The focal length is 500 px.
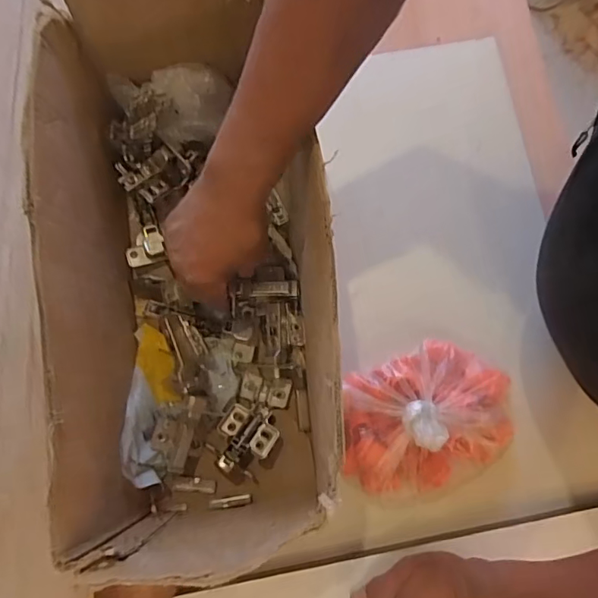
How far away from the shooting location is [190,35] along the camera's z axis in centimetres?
48.3

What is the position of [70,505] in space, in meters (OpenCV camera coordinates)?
(-0.158, 0.144, 0.351)

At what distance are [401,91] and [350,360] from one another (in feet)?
1.12

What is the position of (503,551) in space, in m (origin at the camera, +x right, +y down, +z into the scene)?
(0.192, 0.237, 0.447)

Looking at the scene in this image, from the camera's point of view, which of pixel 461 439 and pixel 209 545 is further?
pixel 461 439

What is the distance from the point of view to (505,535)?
461 mm

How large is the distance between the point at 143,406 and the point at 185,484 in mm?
89

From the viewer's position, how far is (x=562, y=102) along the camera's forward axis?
4.742 feet

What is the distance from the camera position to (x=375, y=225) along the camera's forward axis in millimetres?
561

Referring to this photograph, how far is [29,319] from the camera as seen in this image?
0.49 m

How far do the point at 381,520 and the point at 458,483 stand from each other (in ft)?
0.29

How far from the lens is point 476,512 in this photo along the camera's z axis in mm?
491

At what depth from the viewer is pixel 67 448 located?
0.36 m

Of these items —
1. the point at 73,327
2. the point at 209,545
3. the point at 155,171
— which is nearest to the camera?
the point at 209,545

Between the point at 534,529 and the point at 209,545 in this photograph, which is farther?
the point at 534,529

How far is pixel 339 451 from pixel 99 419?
0.21 m

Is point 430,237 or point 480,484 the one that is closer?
point 480,484

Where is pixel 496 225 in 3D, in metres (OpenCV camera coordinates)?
(0.224, -0.082, 0.553)

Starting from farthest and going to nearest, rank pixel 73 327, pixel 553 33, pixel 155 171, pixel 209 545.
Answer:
pixel 553 33, pixel 155 171, pixel 73 327, pixel 209 545

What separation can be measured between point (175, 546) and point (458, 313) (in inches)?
14.28

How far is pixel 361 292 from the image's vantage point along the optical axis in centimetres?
54.9

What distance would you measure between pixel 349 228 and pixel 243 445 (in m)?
0.26

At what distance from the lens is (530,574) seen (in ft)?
1.18
